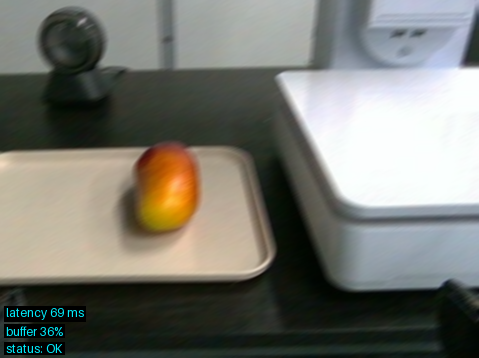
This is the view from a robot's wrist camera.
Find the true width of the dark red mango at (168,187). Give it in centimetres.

5.8

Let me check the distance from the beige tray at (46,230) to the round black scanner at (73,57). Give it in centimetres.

32.9

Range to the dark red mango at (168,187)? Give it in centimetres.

44.8

